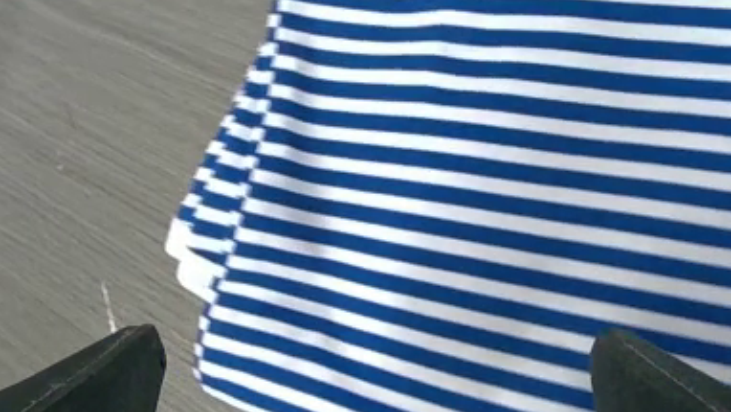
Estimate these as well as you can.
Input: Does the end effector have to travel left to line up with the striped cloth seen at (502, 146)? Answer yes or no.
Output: No
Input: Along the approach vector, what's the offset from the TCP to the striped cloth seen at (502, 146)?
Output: 3.0 inches
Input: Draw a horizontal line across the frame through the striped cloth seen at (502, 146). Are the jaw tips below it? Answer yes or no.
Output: Yes
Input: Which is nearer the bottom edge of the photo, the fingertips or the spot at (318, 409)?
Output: The spot at (318, 409)
